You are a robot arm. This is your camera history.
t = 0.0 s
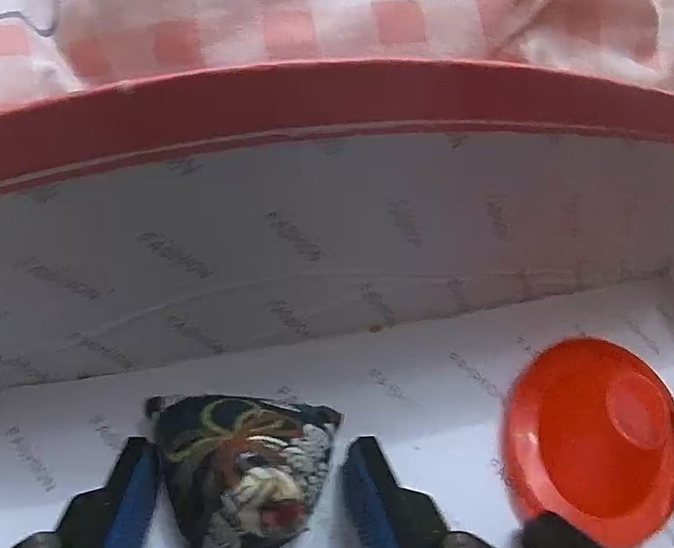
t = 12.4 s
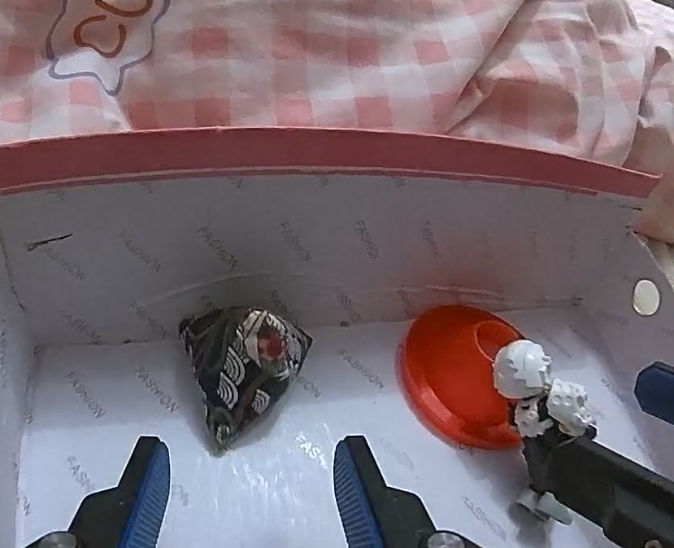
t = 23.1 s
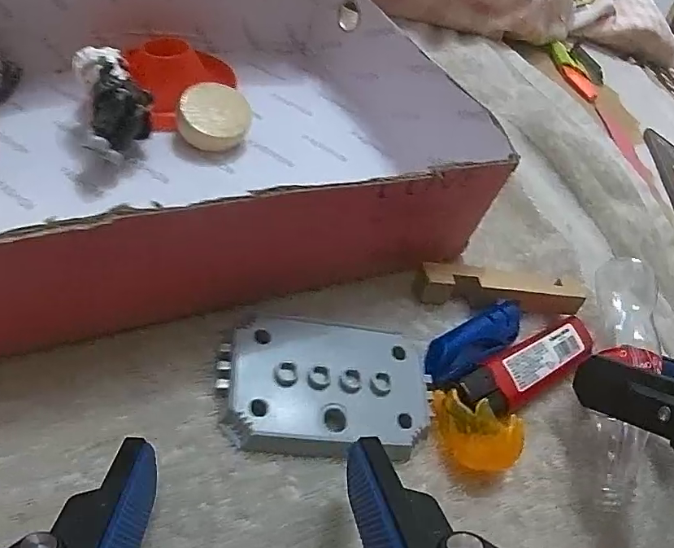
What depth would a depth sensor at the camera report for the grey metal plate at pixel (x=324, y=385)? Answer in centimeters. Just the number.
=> 14.6
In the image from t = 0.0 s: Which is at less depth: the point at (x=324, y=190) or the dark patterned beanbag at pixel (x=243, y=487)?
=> dark patterned beanbag at pixel (x=243, y=487)
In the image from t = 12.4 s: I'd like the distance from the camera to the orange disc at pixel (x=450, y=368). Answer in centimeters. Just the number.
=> 19.5
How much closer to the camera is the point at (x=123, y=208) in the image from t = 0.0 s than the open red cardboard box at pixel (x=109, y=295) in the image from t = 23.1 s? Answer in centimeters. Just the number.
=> 3.6
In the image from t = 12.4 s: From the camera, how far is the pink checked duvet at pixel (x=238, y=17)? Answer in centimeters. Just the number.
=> 21.2
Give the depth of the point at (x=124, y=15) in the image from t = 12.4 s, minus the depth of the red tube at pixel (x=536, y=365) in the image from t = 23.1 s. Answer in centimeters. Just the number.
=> 4.1
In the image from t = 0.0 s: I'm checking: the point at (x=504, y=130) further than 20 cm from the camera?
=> nope
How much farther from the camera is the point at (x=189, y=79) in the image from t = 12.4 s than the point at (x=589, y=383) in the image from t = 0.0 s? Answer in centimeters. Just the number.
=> 8.1
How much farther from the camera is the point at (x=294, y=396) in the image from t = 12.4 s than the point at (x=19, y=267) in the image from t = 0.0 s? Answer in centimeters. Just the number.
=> 9.1
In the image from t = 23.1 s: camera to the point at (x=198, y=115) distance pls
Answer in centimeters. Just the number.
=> 19.1
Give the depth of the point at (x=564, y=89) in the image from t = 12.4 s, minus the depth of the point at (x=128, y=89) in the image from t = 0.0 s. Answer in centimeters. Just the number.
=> 18.9
